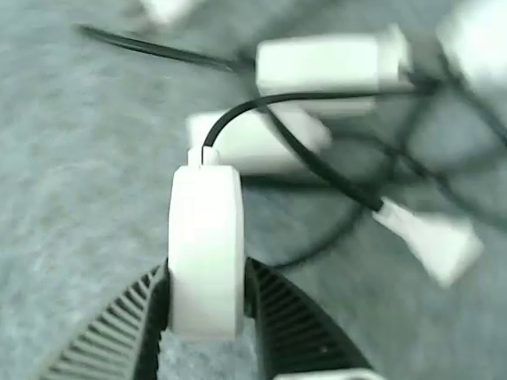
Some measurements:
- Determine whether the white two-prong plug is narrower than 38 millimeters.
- Yes
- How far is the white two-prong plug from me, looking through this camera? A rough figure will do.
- About 118 millimeters
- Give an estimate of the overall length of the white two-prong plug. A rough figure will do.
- About 62 millimeters
